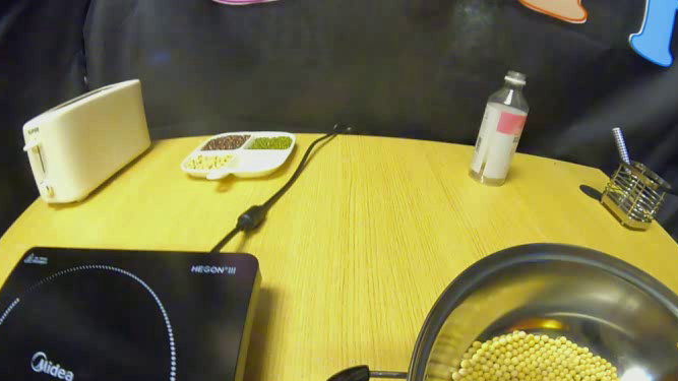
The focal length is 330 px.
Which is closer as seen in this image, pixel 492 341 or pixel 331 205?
pixel 492 341

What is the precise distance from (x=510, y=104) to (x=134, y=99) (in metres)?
0.575

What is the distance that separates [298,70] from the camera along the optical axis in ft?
1.785

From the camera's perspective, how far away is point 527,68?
0.465 metres

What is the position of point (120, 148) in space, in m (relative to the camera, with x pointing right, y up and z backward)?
(-0.361, 0.101, -0.447)

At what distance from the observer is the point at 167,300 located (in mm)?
179

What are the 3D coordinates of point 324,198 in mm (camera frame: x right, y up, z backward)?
(-17, -10, -376)

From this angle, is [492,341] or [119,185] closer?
[492,341]

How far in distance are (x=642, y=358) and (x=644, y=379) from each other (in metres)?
0.021

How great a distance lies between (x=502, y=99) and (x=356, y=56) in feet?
0.848

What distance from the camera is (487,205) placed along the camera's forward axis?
1.230 ft

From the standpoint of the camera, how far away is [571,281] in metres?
0.188

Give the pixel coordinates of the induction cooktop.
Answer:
(108, 344)

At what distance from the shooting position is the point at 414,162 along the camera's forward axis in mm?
473

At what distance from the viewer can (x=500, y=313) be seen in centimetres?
18.8

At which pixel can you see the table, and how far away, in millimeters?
[361, 223], 334 millimeters

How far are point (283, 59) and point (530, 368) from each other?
59.9 centimetres

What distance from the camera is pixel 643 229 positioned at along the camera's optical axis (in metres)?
0.345

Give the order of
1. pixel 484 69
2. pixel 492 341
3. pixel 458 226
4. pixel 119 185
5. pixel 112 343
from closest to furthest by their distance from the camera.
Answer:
pixel 112 343, pixel 492 341, pixel 458 226, pixel 119 185, pixel 484 69
